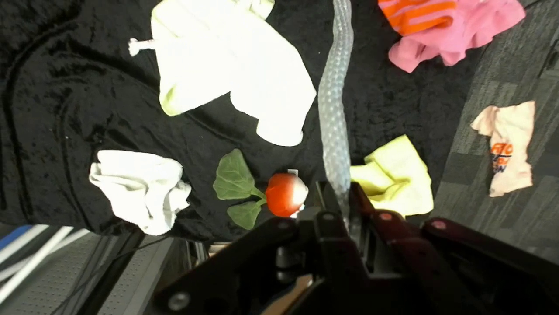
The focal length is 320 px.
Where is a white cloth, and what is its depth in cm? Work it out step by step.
Position in the image: (136, 176)
Edges: (99, 160), (181, 209)
Span in pixels = sqrt((181 - 99)**2 + (209 - 160)**2) = 96 px
True span ~ 18.6 cm
Distance = focal length * true span / span in pixels = 320 * 18.6 / 96 = 62.0 cm
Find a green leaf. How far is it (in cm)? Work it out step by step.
Position in the image: (243, 212)
Edges: (230, 206), (256, 217)
Span in pixels = sqrt((256 - 230)**2 + (217 - 206)**2) = 28 px
True span ~ 5.9 cm
Distance = focal length * true span / span in pixels = 320 * 5.9 / 28 = 67.4 cm
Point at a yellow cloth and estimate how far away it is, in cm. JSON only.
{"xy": [393, 178], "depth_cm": 57.1}
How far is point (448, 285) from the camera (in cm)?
8.2
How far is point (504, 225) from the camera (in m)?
1.613
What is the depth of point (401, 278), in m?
0.094
